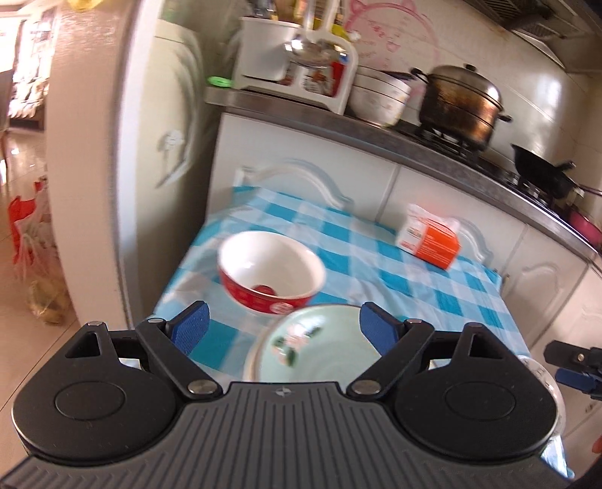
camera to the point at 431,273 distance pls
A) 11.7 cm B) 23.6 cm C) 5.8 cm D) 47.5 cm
D) 47.5 cm

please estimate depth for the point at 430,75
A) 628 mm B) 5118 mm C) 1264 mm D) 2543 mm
A) 628 mm

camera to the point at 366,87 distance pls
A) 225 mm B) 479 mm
B) 479 mm

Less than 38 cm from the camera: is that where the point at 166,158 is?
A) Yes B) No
B) No

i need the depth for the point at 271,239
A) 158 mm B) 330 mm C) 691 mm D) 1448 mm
B) 330 mm

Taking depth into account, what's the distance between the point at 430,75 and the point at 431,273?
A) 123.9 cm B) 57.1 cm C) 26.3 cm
B) 57.1 cm

